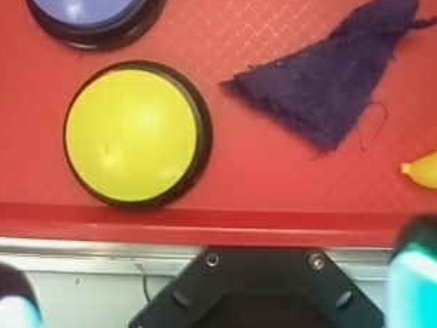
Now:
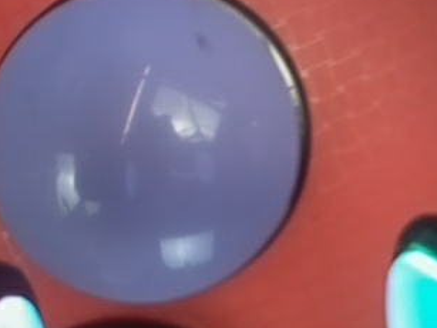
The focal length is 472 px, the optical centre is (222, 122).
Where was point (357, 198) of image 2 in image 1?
out of view
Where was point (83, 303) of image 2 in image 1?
[93, 66]
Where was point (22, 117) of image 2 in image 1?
out of view
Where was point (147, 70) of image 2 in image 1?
out of view
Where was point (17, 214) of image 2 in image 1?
[48, 3]
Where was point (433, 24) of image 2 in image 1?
out of view
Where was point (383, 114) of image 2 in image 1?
out of view
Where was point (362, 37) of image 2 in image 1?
out of view
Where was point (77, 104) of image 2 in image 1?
out of view
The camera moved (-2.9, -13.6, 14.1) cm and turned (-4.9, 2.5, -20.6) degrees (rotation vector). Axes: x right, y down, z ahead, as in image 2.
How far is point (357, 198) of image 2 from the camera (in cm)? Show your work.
Same point in image 1: out of view, so can't triangulate
Depth by eye ~ 13.8 cm
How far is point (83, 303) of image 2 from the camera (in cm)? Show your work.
Same point in image 1: (93, 66)
Lens distortion: small
Corrected for the turn = (93, 66) rotated by (4.9, -2.5, 20.6) degrees = (105, -23)
Parallax in y = -23 - 303 = -326 px
Pixels from centre = -23 - 122 = -145 px
Depth = (focal length * move down - pixels from centre * move ahead) / parallax = (472 * (-13.6) - (-145) * 14.1) / (-326) = (-6419.2 - (-2044.5)) / (-326) = -4374.7 / (-326) = 13.4 cm
